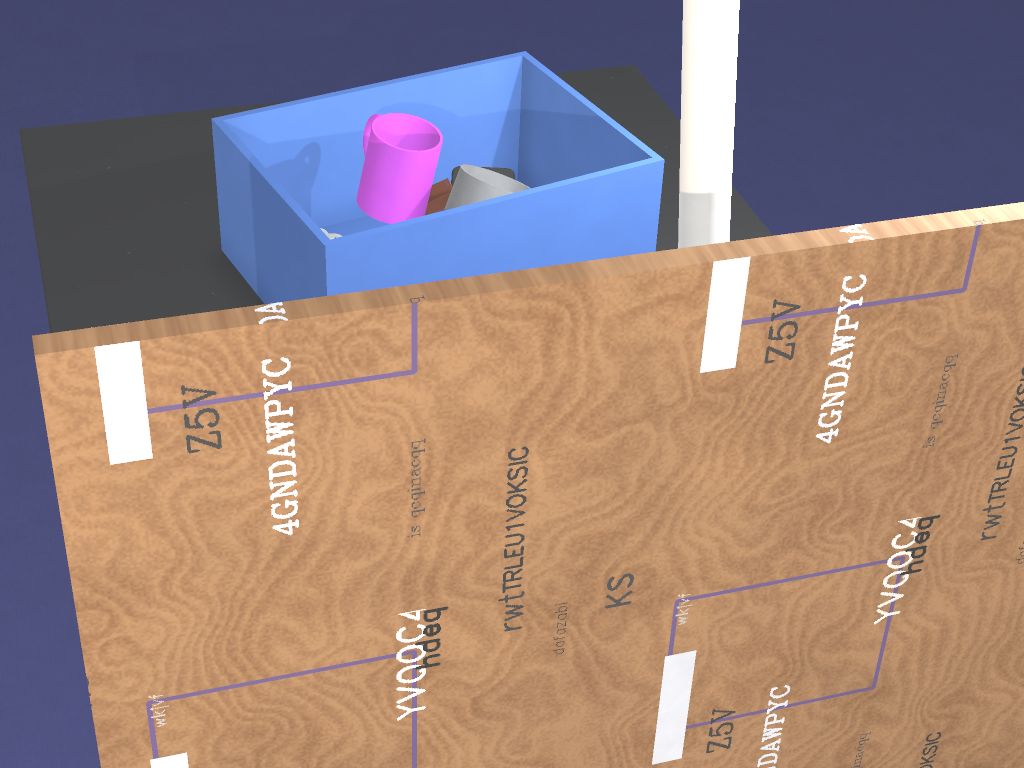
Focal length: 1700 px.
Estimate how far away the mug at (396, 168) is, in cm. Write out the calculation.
Real size ≈ 7.7 cm
Opposite edges: (364, 161), (433, 176)
Size in the image = √((433 − 364)² + (176 − 161)²) = 71 px
Depth = focal length × real size ÷ size in the image = 1700 × 7.7 ÷ 71 = 184.4 cm
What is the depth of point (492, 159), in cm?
208.7
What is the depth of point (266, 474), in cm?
106.1
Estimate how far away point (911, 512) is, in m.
1.262
